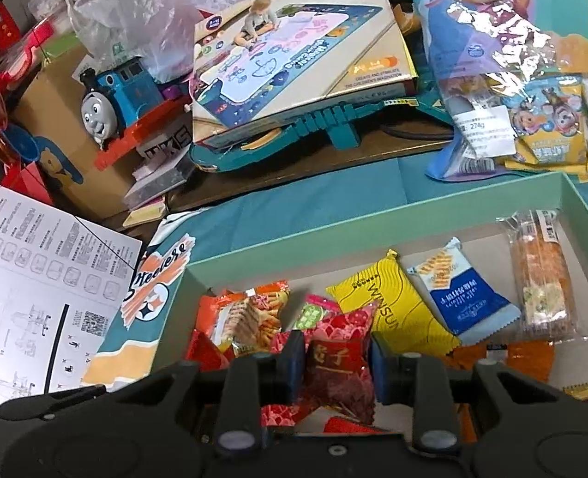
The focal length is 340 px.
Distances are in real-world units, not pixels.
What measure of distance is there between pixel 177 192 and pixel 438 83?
1.603 ft

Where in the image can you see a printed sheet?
(23, 294)

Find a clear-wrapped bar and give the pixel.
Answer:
(542, 275)

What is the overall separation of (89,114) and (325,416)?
60.9 cm

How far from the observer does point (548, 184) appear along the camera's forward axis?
21.9 cm

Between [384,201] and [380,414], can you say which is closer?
[380,414]

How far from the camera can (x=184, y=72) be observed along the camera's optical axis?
573mm

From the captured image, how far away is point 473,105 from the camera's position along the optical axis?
11.50 inches

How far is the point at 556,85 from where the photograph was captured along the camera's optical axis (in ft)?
0.749

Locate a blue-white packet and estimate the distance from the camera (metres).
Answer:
(461, 299), 0.228 metres

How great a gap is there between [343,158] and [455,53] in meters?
0.208

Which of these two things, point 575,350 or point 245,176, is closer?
point 575,350

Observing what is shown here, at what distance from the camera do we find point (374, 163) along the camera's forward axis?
42.4 cm

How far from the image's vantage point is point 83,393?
0.571 feet

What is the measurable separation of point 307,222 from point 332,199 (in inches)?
1.66

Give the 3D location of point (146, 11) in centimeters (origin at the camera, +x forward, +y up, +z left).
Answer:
(46.4, 39.8, 27.2)

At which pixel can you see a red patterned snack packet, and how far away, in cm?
(339, 367), 13.1 cm

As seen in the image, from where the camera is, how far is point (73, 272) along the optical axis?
0.588 m

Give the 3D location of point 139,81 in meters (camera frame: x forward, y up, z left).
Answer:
(0.530, 0.285, 0.287)

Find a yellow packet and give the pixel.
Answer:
[388,301]

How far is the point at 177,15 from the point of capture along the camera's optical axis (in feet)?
1.616

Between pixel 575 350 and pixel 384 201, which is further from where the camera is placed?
pixel 384 201
